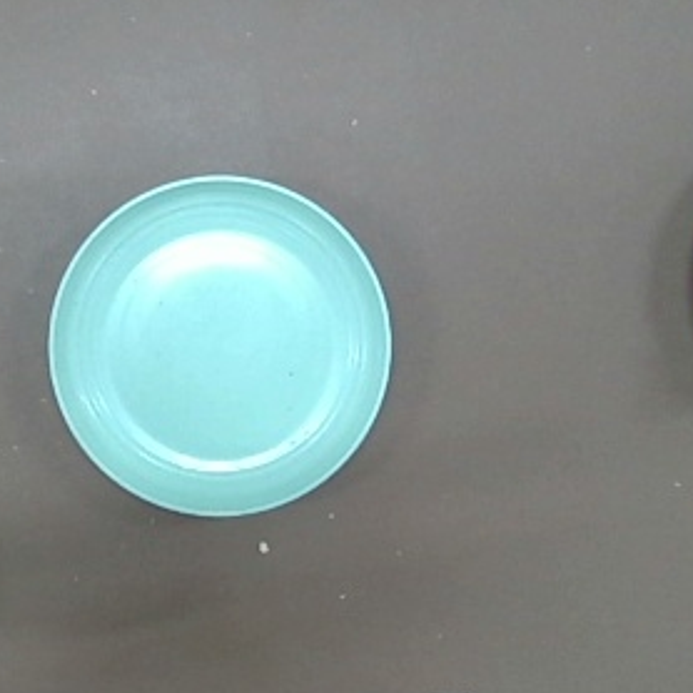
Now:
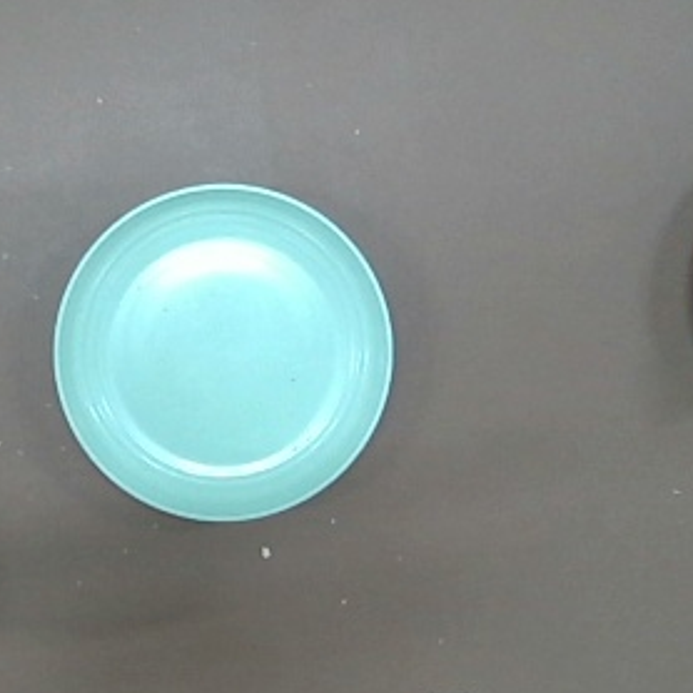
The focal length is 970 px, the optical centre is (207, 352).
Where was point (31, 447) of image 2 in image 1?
[26, 442]
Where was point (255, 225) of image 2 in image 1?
[252, 217]
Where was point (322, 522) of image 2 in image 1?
[321, 516]
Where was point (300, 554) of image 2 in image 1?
[298, 549]
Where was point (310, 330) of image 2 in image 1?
[307, 323]
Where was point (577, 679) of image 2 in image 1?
[577, 673]
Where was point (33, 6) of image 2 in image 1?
out of view
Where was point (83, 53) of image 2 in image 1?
[77, 44]
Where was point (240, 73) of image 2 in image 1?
[236, 63]
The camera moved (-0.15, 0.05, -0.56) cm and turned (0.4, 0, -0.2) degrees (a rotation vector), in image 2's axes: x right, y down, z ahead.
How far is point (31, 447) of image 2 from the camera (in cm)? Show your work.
In image 1: (26, 442)
Lens distortion: small
Corrected for the turn = (26, 442) rotated by (-0.4, 0, 0.2) degrees = (26, 448)
Parallax in x = 26 − 31 = -5 px, too small to triangulate
Depth ≈ 59.3 cm
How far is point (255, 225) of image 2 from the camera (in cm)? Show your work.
In image 1: (252, 217)
Lens distortion: small
Corrected for the turn = (252, 217) rotated by (-0.4, 0, 0.2) degrees = (252, 224)
Parallax in x = 252 − 255 = -3 px, too small to triangulate
Depth ≈ 57.1 cm
